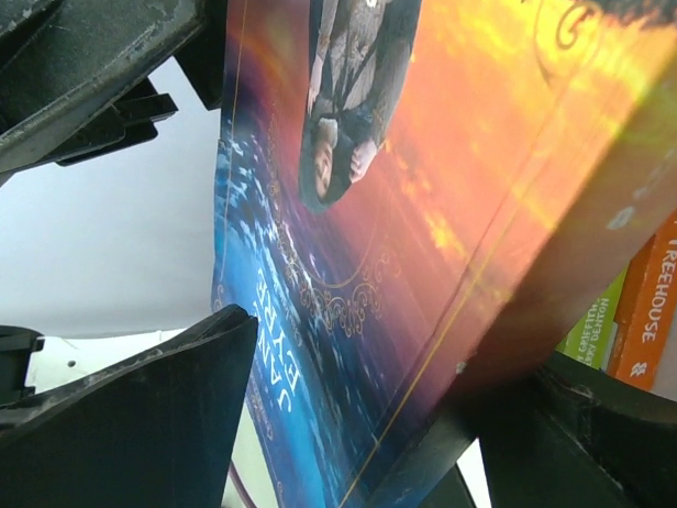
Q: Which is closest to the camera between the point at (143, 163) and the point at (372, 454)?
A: point at (372, 454)
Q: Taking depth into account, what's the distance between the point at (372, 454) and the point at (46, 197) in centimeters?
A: 68.4
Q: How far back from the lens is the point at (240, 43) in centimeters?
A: 16.4
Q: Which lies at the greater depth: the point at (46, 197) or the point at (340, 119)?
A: point at (46, 197)
